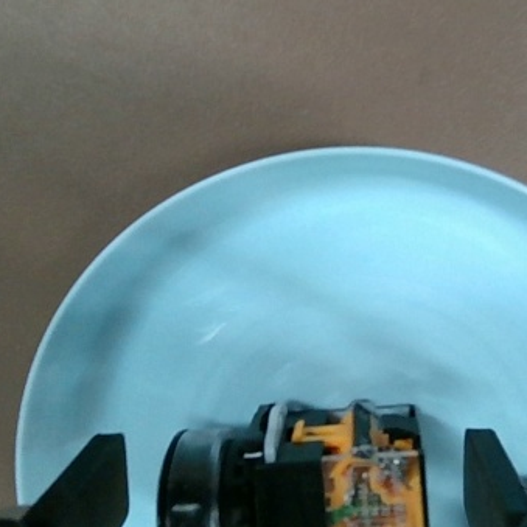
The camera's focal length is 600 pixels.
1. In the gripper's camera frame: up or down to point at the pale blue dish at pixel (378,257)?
up
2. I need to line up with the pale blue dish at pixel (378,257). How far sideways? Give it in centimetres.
right: 2.2
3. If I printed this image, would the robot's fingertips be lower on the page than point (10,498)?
no
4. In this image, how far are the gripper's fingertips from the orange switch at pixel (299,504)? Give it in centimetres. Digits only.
1.9
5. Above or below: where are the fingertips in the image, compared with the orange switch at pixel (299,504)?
above
